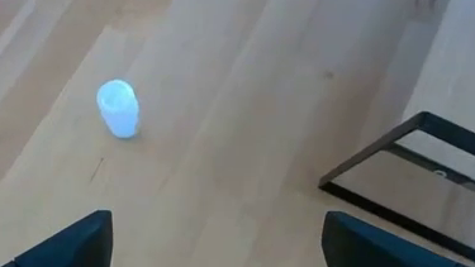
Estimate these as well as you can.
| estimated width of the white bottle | 3 cm |
